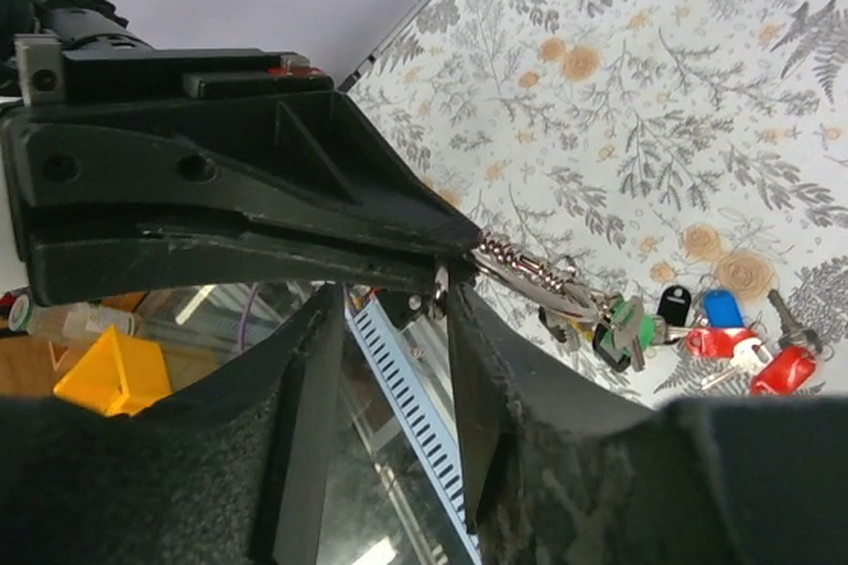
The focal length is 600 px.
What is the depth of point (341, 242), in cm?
17.1
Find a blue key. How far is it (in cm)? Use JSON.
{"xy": [722, 312], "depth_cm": 44.5}
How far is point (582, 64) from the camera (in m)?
0.597
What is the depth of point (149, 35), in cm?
70.8
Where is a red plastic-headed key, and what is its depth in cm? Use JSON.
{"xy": [786, 372], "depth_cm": 40.9}
